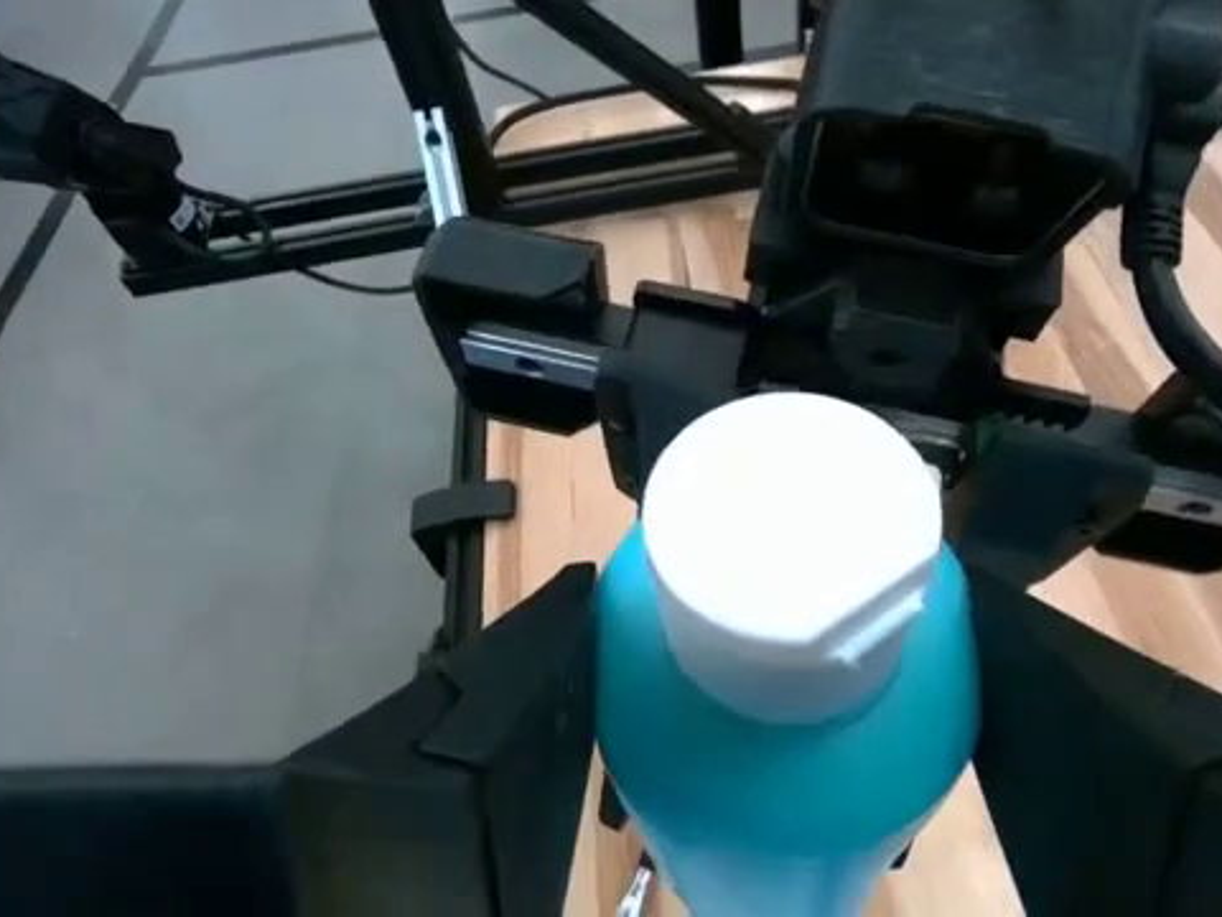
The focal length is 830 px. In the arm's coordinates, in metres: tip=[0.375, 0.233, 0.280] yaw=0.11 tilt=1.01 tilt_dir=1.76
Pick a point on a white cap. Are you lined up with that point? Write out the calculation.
White cap: at (793, 541)
Where the gripper would land if lowered vertically: (777, 604)
Offset right in the image ≈ 0.003 m
Offset up in the image ≈ -0.011 m, ignoring height (the point only appears above the landing spot because of the viewpoint)
Image right, in the arm's axes = (cos(yaw), sin(yaw)) = (cos(0.11), sin(0.11)) = (0.994, 0.110)
Image up, in the arm's axes = (-sin(yaw), cos(yaw)) = (-0.110, 0.994)
Move = offset right × image right + offset up × image up = 0.003 × (0.994, 0.110) + (-0.011) × (-0.110, 0.994) = (0.004, -0.011) m
New position = tip + move = (0.375, 0.233) + (0.004, -0.011) = (0.379, 0.222) m
Length of the move = √(0.004² + (-0.011)²) = 0.012 m
Lined up (within 0.02 m)? 0.012 < 0.02, so yes
